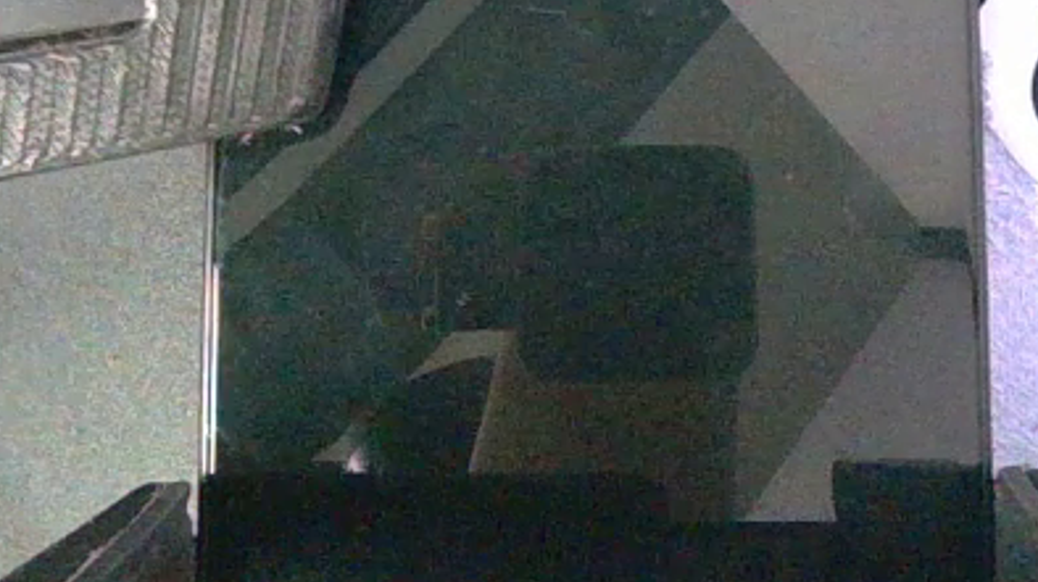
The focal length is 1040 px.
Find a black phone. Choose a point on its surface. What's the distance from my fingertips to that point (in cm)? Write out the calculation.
Where the fingertips would meet: at (591, 535), depth ≈ 9.6 cm
Black phone: at (599, 504), depth ≈ 8.9 cm
Forward = object depth − fingertip depth = 8.9 − 9.6 = -0.7 cm
Right of the fingertips ≈ 0.1 cm
Down from the fingertips ≈ -0.5 cm
Total distance = √(forward² + right² + down²) = √((-0.7)² + 0.1² + (-0.5)²) = 0.9 cm
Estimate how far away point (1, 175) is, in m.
0.092
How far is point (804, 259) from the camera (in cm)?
9.1
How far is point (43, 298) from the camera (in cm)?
16.9
